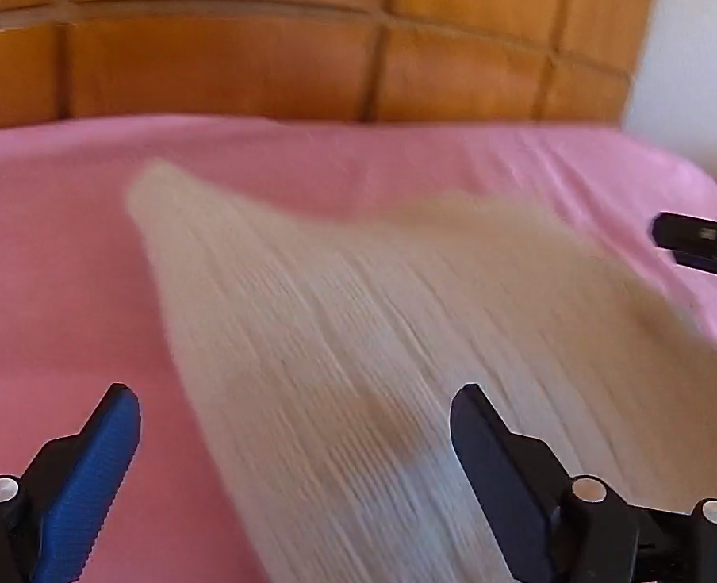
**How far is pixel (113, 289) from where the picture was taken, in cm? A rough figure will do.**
I'd say 25 cm.

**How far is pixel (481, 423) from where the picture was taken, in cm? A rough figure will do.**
I'd say 10 cm.

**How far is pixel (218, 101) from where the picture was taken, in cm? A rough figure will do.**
I'd say 51 cm.

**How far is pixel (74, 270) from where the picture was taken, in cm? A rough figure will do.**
I'd say 25 cm.

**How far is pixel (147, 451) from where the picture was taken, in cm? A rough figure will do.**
I'd say 18 cm.

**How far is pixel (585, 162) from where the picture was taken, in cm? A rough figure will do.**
I'd say 62 cm.

